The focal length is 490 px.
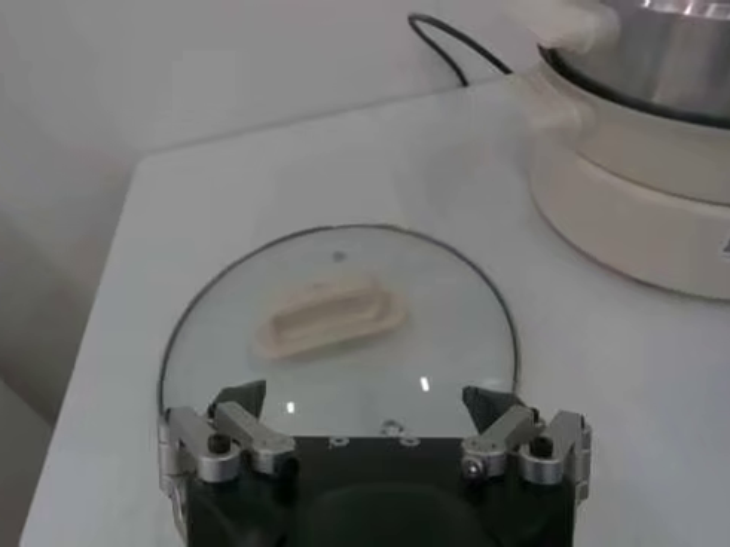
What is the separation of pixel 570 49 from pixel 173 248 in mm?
391

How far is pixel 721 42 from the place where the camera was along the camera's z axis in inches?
11.00

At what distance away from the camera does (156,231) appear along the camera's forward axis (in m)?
0.518

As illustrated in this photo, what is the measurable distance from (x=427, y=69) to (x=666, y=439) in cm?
51.2

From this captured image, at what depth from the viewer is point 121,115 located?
23.33 inches

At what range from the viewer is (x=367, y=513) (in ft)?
0.421

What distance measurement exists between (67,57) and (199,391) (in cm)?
43.3

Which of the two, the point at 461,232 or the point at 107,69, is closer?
the point at 461,232

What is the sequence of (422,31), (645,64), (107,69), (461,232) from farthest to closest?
(422,31), (107,69), (461,232), (645,64)

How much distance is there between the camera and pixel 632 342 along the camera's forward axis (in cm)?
36.9

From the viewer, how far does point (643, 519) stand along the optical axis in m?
0.287

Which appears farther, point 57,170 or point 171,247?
point 57,170

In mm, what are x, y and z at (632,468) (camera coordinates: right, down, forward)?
(164, 120, 306)

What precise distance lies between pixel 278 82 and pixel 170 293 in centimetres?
31.7

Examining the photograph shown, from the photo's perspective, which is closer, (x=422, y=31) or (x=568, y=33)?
(x=568, y=33)

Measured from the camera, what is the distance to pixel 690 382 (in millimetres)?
342

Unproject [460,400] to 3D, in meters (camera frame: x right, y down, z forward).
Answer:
(0.066, 0.088, 0.343)

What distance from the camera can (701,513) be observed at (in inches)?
11.28

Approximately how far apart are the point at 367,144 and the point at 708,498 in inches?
18.18

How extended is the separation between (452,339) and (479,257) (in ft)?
0.327

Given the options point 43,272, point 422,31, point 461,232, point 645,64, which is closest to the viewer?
point 645,64

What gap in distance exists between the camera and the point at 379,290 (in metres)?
0.363

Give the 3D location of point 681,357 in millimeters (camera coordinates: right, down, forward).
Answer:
(225, 60, 356)
